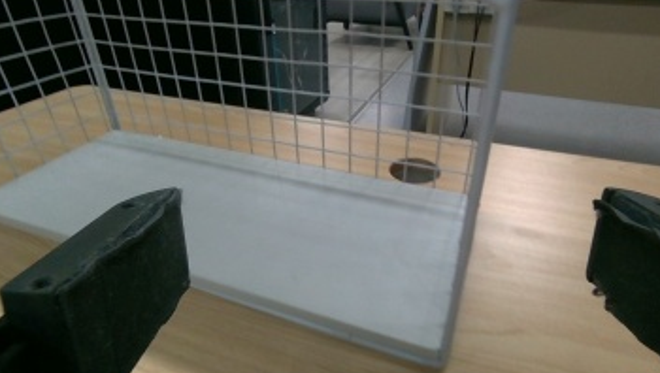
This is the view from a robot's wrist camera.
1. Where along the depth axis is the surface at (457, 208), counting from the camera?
32.3cm
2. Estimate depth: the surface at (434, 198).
33.5cm
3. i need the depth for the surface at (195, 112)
54.4cm
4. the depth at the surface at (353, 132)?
47.1cm
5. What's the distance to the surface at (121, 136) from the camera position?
45.9cm
